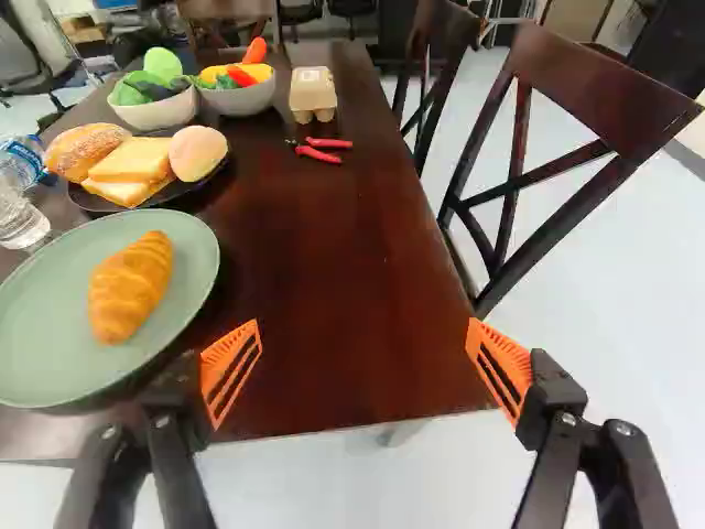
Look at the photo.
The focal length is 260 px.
**Please verify whether the lens is less than 17 centimetres from the dark table @ column 329, row 266. (Use "N/A" if it's out of view.)**
Nope.

**Compared with the spot at pixel column 567, row 353, is the croissant @ column 130, row 290 closer to the camera? (Use "N/A" if it's out of view.)**
Yep.

**Give me the depth of the round green plate @ column 185, row 321. In centimeters, please. A rough figure will do. Write numbers in words. (Use "N/A" if it's out of view.)**
Twenty-six centimetres.

**Checking: how far is the egg carton @ column 312, row 94 from my camera right now, in centimeters? A rough figure will do. Write numbers in words. (Use "N/A" if it's out of view.)**
Forty-nine centimetres.

**Measure the spot at pixel column 170, row 86 to the spot at pixel column 321, row 92, straight line. In centimeters, please. A rough figure will do. Write numbers in words.**
Twenty-six centimetres.

**I need to know which of the spot at pixel column 257, row 237 and the spot at pixel column 433, row 476 is farther from the camera.**
The spot at pixel column 433, row 476.

